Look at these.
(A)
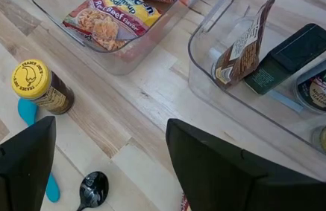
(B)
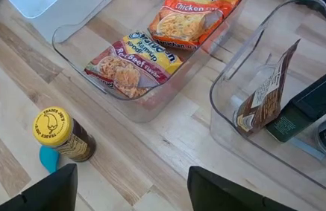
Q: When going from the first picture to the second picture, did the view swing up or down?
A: up
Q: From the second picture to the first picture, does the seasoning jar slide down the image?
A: no
